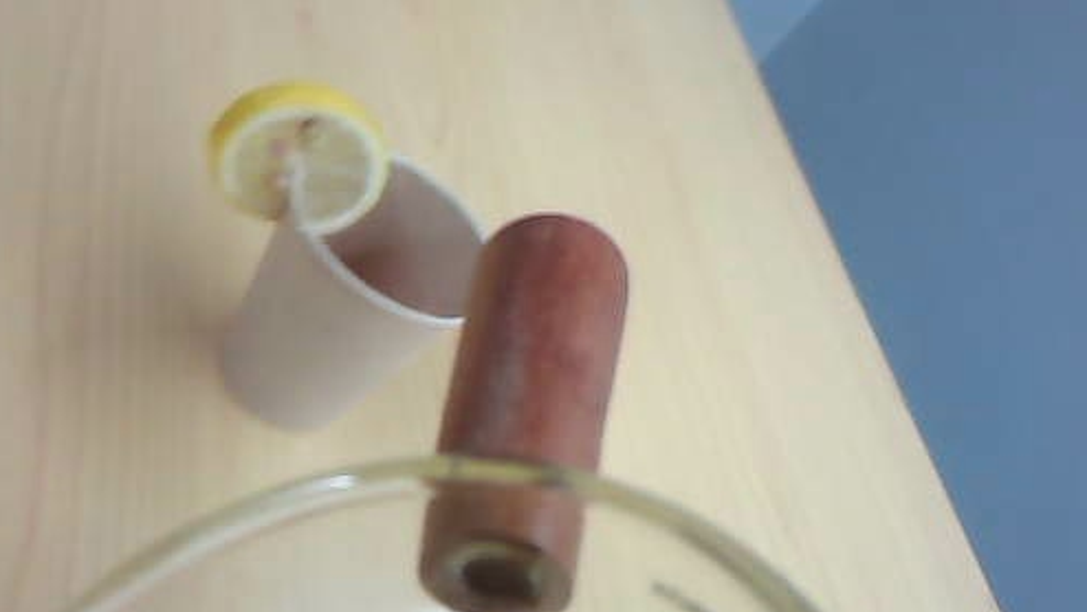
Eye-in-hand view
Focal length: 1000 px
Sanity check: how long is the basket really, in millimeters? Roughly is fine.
No basket in view

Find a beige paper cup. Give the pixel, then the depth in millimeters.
(x=324, y=309), 323 millimeters

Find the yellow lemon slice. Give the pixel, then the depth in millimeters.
(x=295, y=150), 319 millimeters

